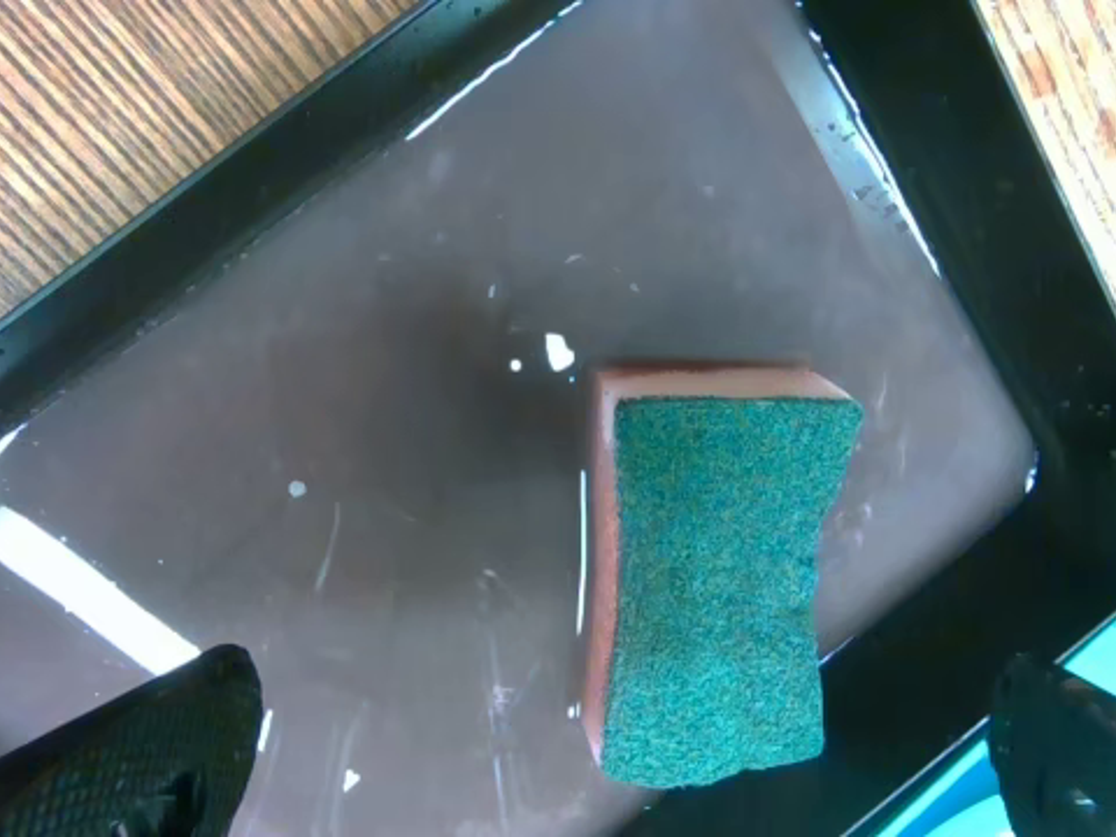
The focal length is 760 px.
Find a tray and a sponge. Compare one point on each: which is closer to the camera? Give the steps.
Tray: at (1075, 549), depth ≈ 19.2 cm
Sponge: at (724, 442), depth ≈ 15.7 cm
Depths: 15.7 < 19.2
Closer to the camera: sponge
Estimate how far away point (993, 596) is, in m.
0.196
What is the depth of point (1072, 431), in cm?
19.2
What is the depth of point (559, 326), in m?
0.172
